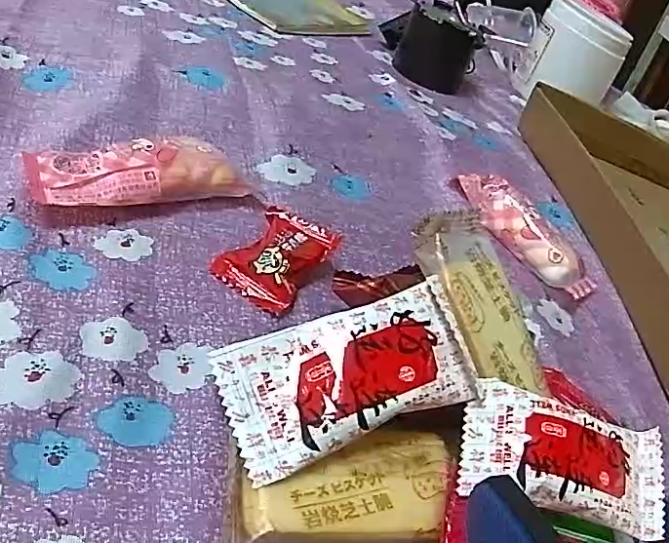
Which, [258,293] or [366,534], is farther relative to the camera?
[258,293]

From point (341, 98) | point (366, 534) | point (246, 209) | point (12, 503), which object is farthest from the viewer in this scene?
point (341, 98)

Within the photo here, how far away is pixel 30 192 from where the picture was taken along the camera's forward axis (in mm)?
194

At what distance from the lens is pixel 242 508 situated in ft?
0.492

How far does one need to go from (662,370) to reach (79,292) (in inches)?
10.92

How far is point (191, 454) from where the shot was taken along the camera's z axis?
0.513 feet

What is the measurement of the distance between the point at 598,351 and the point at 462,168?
0.130 meters

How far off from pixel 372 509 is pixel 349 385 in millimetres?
35

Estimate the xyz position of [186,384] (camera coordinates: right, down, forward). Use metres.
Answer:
(-0.044, 0.034, 0.172)

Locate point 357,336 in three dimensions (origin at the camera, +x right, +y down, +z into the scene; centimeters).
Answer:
(0.7, 1.8, 16.6)

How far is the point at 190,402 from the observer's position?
168 millimetres

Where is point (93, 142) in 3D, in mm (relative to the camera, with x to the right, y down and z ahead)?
(-101, -56, 237)

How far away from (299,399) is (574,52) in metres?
0.452

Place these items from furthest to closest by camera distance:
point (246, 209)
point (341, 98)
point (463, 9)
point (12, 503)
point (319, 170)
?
point (463, 9) → point (341, 98) → point (319, 170) → point (246, 209) → point (12, 503)

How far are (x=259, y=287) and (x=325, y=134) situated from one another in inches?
5.17

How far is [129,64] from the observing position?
297mm

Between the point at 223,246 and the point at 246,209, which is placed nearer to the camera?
the point at 223,246

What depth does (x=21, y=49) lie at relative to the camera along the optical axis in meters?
0.275

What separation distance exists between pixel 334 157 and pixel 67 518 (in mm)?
220

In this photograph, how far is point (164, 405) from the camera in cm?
16.4

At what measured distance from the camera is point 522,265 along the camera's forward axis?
30.0 cm

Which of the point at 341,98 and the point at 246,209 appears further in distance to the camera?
the point at 341,98

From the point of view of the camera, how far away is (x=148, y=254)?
0.675ft
